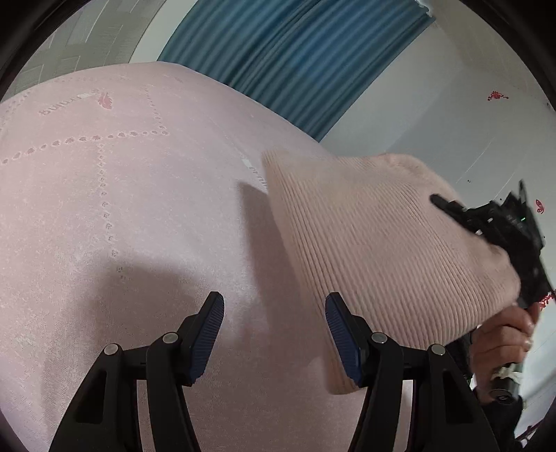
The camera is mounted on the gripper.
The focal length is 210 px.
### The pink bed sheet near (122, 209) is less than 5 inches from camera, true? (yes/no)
no

